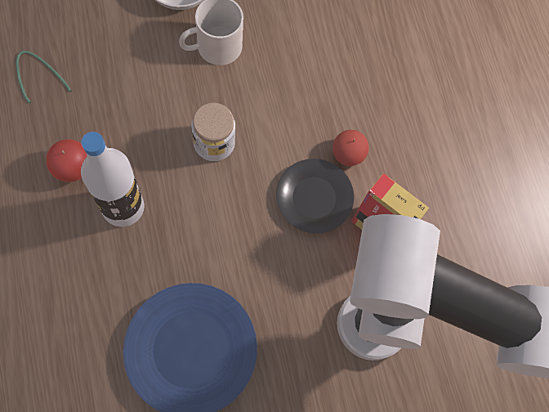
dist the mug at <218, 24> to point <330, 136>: 1 ft
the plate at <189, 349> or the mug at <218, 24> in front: The plate
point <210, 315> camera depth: 4 ft
